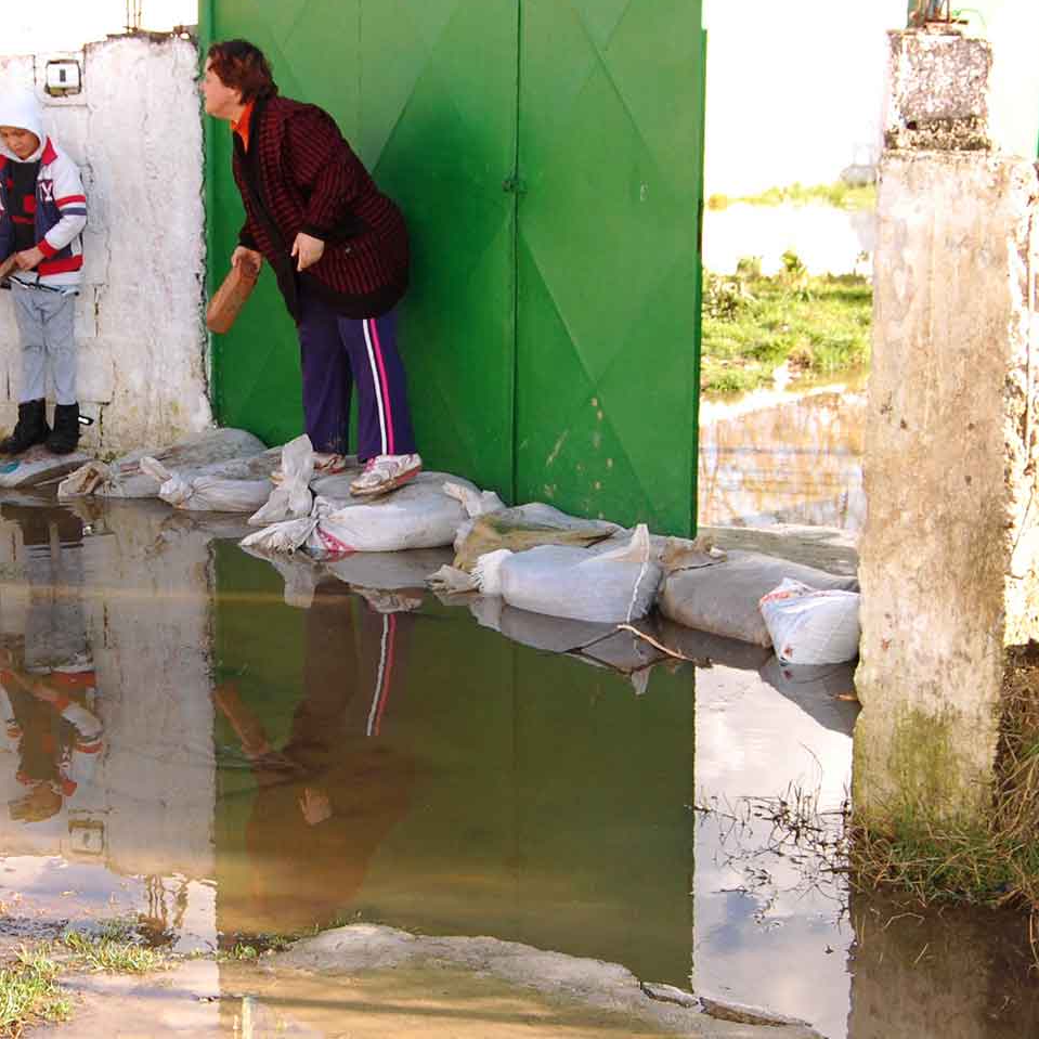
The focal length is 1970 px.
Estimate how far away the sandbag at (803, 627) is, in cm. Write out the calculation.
Endpoints: (760, 612), (860, 612)
True size: about 31.9 cm
Apparent size = 860 - 760 = 100 px
Distance = focal length * true size / apparent size = 1970 * 31.9 / 100 = 628.4 cm
